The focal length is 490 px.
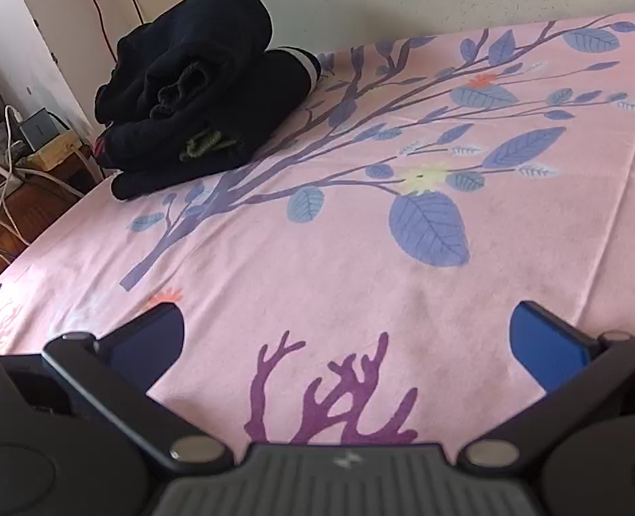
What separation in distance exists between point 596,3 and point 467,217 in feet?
0.717

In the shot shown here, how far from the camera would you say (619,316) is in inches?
5.75

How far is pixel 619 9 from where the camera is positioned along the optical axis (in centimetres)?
27.8

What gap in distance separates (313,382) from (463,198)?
0.115 metres

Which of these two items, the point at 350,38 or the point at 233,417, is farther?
the point at 350,38

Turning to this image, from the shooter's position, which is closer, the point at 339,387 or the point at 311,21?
the point at 339,387

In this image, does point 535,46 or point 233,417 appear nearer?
point 233,417

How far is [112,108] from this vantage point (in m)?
0.399

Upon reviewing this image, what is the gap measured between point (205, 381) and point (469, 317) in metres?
0.120

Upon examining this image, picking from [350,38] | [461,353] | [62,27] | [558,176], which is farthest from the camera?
[62,27]

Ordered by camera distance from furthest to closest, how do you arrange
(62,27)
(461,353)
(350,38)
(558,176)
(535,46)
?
1. (62,27)
2. (350,38)
3. (535,46)
4. (558,176)
5. (461,353)

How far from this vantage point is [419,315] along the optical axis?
195mm

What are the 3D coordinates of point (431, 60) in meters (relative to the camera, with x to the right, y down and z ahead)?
(0.097, -0.168, 0.399)

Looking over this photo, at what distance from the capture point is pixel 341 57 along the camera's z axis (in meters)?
0.461

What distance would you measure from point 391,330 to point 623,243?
0.098m

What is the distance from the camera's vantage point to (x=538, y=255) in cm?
18.6

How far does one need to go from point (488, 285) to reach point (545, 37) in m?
0.247

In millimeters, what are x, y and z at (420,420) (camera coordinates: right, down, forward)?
(34, 55, 160)

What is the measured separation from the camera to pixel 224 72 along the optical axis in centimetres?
36.1

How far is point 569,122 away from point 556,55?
3.93 inches

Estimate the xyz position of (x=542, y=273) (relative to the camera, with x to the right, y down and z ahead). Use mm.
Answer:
(86, 7, 178)

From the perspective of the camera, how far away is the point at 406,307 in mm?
202

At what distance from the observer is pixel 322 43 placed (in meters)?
0.460
